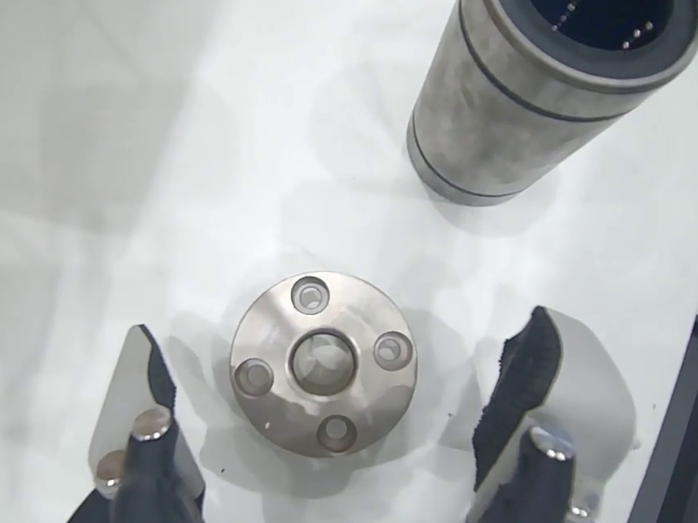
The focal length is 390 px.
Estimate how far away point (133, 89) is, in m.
0.143
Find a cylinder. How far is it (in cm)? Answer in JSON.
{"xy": [551, 58], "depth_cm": 7.1}
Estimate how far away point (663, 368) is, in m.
0.137
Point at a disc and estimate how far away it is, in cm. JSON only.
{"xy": [324, 364], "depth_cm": 12.2}
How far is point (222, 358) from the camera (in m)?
0.137
